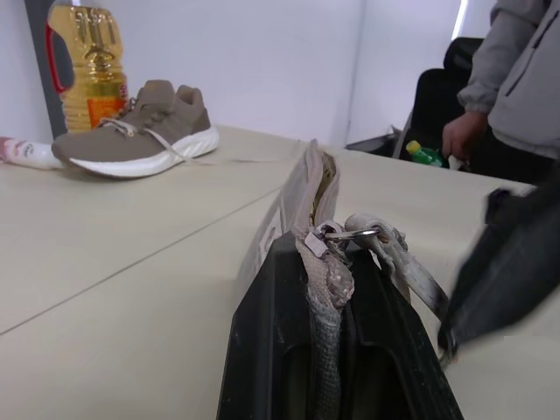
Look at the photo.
Of the two, the surface at (392, 311) and the surface at (154, 241), the one nearest the camera is the surface at (392, 311).
Measured from the camera, the closer of the surface at (123, 271) and the surface at (73, 31) is the surface at (123, 271).
For the surface at (521, 55) versus the surface at (189, 155), the deeper object is the surface at (521, 55).
